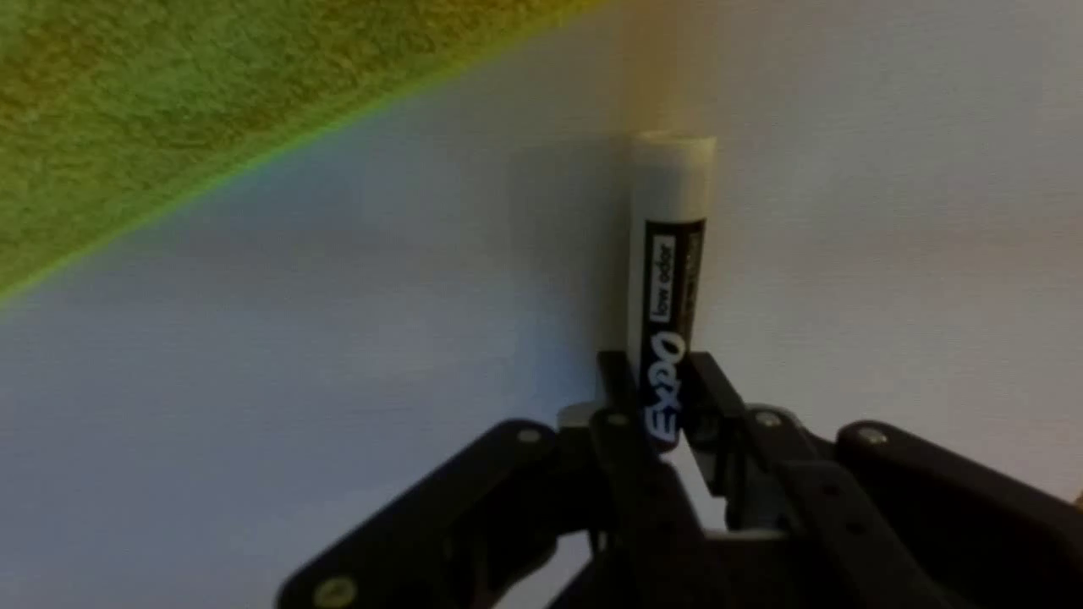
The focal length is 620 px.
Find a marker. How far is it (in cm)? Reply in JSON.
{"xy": [674, 155], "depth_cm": 13.5}
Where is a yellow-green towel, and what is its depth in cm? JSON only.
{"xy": [159, 90], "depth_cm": 13.4}
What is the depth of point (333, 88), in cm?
13.9
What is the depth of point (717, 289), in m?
0.171
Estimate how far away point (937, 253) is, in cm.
17.5
